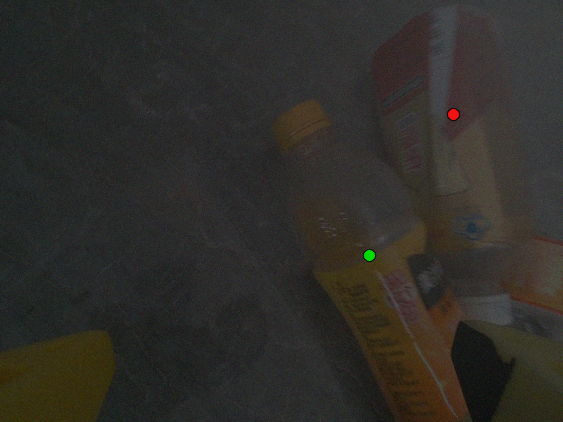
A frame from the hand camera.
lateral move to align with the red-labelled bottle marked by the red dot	right 92 mm
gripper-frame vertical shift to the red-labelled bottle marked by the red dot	up 38 mm
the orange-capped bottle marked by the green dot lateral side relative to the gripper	right
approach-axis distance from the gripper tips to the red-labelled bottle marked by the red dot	122 mm
